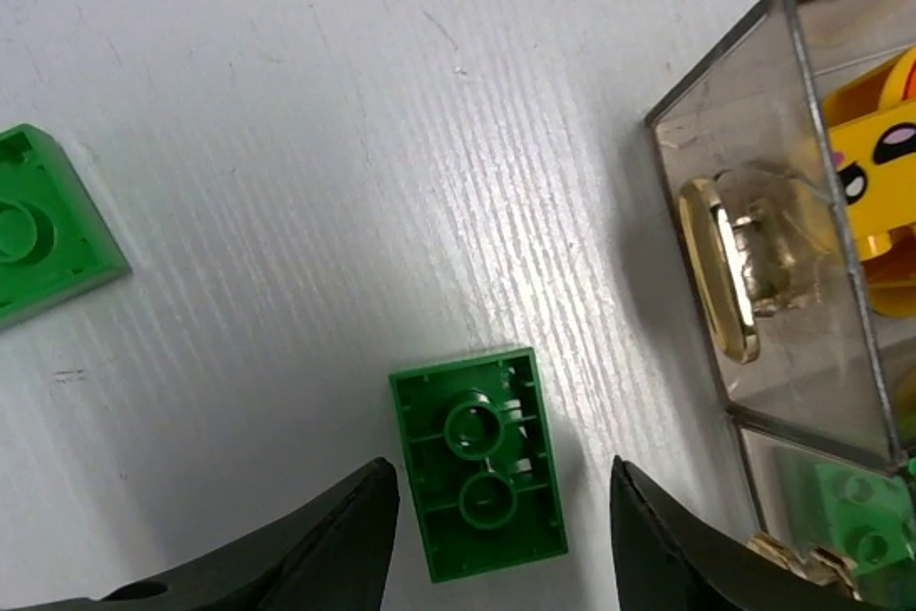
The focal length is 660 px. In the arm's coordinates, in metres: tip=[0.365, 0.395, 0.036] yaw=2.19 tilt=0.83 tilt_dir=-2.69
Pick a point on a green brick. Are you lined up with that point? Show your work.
Green brick: at (471, 414)
Going straight down, the gripper lands at: (502, 476)
Offset right in the image: about -0.008 m
Offset up in the image: about 0.014 m
Image right, in the arm's axes = (cos(yaw), sin(yaw)) = (cos(2.19), sin(2.19)) = (-0.580, 0.814)
Image up, in the arm's axes = (-sin(yaw), cos(yaw)) = (-0.814, -0.580)
Move = offset right * image right + offset up * image up = -0.008 * (-0.580, 0.814) + 0.014 * (-0.814, -0.580) = (-0.007, -0.015) m
Target = tip + move = (0.365, 0.395) + (-0.007, -0.015) = (0.358, 0.380) m
Distance to move = sqrt((-0.007)^2 + (-0.015)^2) = 0.017 m
Lined up (within 0.02 m)? 0.017 < 0.02, so yes
